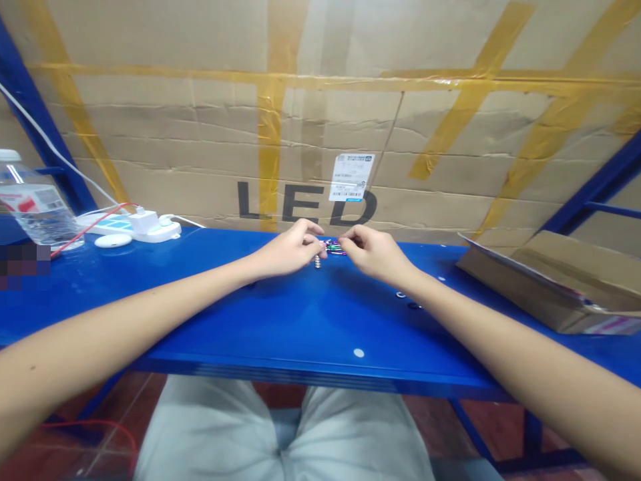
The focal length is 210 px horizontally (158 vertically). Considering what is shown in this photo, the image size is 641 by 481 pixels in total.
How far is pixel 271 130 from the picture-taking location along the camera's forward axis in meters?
0.398

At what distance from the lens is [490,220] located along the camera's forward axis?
0.572 metres

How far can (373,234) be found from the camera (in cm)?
30.2

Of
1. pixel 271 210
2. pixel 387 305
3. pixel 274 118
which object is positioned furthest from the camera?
pixel 271 210

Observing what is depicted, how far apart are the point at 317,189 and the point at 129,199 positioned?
466 millimetres

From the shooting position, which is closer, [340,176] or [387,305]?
[387,305]

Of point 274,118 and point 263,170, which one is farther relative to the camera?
point 263,170

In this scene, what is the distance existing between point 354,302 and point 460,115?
45.6 cm

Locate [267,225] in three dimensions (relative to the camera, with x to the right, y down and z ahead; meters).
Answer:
(-0.141, -0.053, 0.537)

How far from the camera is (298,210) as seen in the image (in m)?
0.521

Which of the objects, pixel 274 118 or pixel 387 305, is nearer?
pixel 387 305

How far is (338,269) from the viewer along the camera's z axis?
0.411 meters

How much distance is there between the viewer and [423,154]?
451 mm

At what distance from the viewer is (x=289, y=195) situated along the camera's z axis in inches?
19.37

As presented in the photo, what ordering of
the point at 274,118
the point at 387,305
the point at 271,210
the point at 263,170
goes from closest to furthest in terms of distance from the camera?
the point at 387,305
the point at 274,118
the point at 263,170
the point at 271,210

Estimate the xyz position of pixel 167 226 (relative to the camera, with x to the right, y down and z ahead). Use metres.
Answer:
(-0.356, -0.044, 0.440)

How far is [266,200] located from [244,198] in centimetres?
5.4

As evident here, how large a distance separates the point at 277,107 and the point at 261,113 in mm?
32

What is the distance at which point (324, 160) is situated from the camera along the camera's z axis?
444mm

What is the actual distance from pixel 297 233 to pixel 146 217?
352mm

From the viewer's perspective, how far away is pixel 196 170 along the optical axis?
0.435 metres

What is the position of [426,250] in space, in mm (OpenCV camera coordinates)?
(251, 34, 560)

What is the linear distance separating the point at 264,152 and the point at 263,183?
0.272 ft
